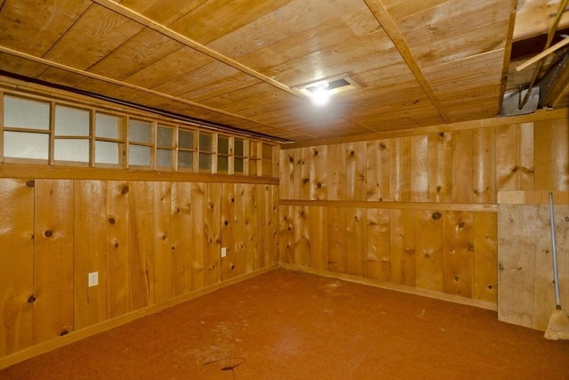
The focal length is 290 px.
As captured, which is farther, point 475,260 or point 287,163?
point 287,163

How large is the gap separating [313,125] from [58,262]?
2.55 metres

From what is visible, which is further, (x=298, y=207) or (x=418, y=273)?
(x=298, y=207)

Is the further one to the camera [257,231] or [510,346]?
[257,231]

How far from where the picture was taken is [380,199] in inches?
136

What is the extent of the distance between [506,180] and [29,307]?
4.08m

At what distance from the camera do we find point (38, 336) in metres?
2.03

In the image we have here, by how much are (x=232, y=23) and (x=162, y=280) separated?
96.1 inches

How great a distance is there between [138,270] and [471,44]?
2.94 meters

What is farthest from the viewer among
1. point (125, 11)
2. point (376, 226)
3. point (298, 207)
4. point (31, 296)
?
point (298, 207)

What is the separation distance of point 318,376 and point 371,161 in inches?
96.6

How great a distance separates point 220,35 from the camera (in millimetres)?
1320

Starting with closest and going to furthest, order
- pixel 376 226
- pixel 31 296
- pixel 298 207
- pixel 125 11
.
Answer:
1. pixel 125 11
2. pixel 31 296
3. pixel 376 226
4. pixel 298 207

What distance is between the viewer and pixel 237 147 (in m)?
3.72

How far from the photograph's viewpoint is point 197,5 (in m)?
1.12

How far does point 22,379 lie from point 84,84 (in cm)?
191

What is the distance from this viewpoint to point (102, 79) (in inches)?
73.9

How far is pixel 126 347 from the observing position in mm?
2105

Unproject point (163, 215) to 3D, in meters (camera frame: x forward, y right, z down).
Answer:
(2.80, -1.19, 0.25)

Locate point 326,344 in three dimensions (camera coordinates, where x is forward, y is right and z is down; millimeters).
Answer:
(2143, 316, 1158)

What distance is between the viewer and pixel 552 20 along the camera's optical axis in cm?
126

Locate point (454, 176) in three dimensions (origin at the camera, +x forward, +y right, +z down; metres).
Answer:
(3.01, 1.79, -0.14)

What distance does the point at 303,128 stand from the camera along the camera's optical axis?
3279 mm
